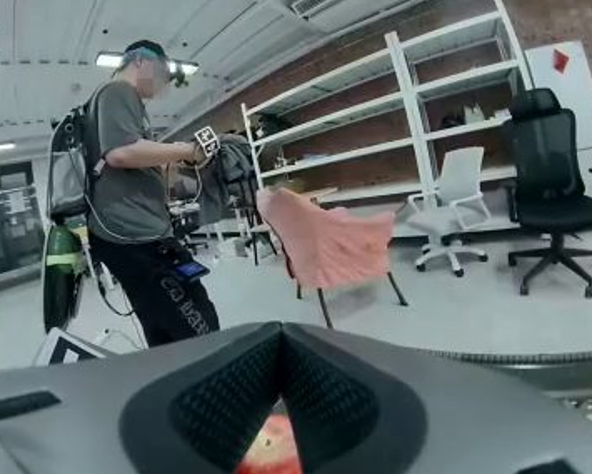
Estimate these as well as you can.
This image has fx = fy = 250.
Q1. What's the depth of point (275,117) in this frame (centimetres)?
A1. About 271.1 centimetres.

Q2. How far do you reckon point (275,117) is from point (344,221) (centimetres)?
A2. About 207.8 centimetres.

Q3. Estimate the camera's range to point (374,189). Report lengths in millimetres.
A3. About 2291 millimetres.

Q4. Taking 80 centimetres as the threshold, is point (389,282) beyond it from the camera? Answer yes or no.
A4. Yes.

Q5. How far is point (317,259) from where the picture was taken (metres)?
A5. About 1.197 metres.

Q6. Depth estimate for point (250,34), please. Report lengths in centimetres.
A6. About 225.8 centimetres.

